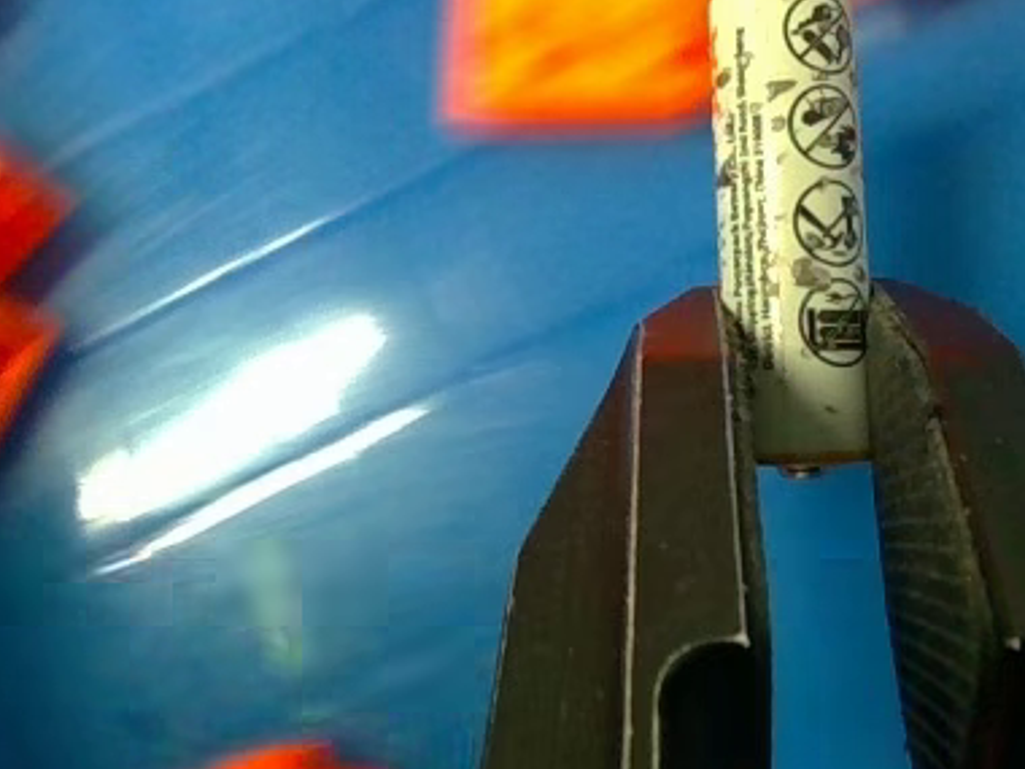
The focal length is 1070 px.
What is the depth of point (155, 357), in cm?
13.7
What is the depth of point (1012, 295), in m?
0.127
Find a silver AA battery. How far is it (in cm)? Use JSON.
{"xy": [794, 252], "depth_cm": 9.4}
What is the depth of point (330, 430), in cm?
13.3
